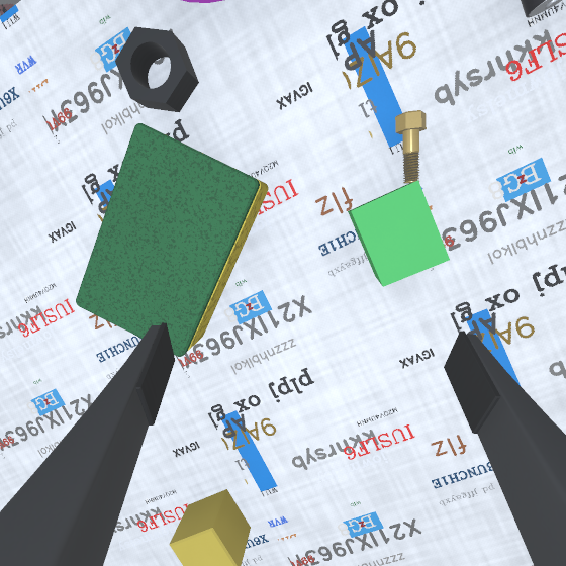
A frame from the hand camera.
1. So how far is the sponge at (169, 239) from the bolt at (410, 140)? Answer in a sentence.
The distance separating the sponge at (169, 239) and the bolt at (410, 140) is roughly 12.6 cm.
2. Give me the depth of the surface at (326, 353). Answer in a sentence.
Seen from the camera, the surface at (326, 353) lies at a depth of 20.8 cm.
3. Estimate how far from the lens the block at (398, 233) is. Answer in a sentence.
In camera coordinates, the block at (398, 233) has a depth of 16.2 cm.
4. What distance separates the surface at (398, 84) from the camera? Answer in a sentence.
Seen from the camera, the surface at (398, 84) lies at a depth of 17.7 cm.
